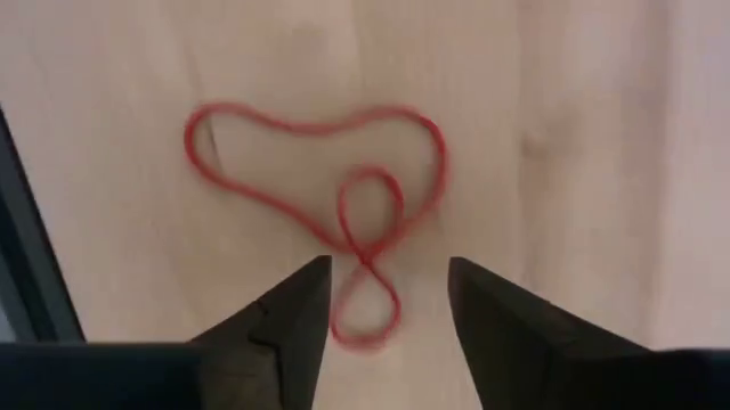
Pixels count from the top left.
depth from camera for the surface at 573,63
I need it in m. About 0.112 m
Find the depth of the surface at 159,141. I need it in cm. About 10.9 cm
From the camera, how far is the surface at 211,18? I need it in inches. About 4.0 in
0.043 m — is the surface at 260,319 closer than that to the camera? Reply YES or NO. NO
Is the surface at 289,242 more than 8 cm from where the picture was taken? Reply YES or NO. YES
